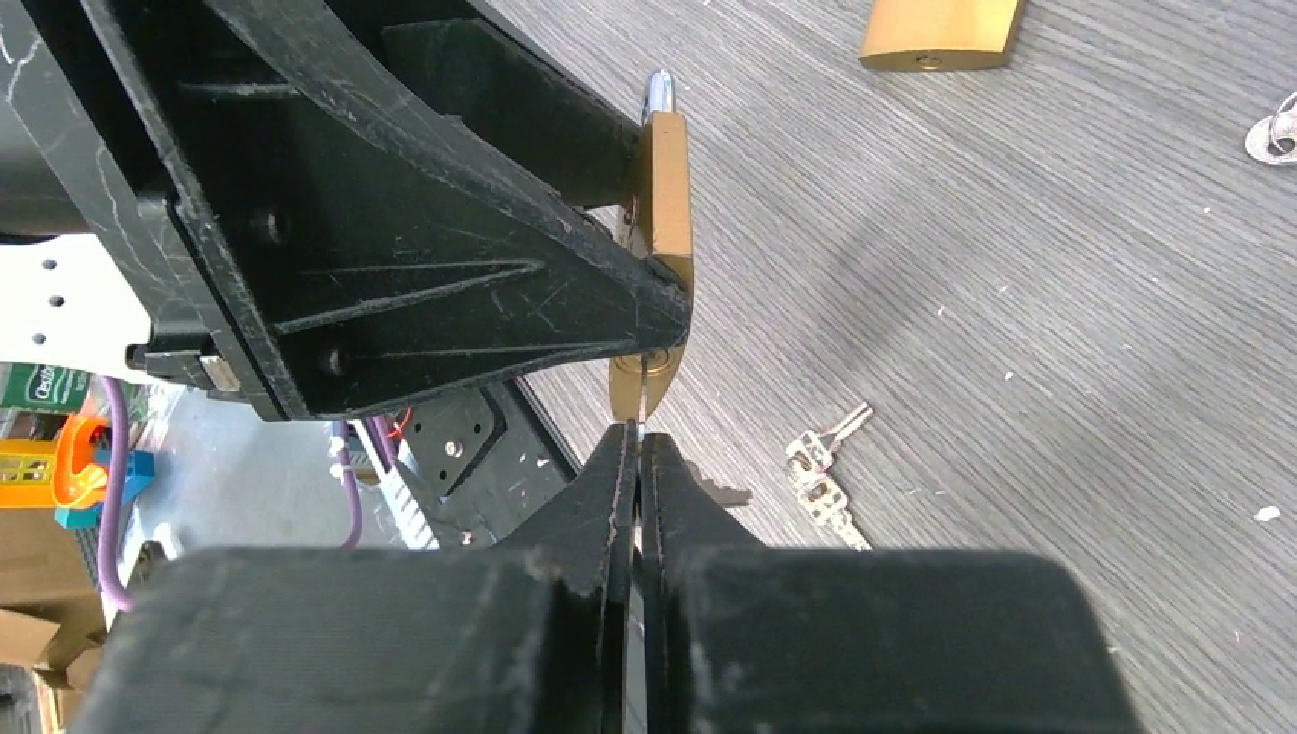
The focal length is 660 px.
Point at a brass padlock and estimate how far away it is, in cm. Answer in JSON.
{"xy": [926, 34], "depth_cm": 25.5}
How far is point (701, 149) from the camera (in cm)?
33.0
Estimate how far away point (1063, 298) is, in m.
0.233
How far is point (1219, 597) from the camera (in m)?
0.200
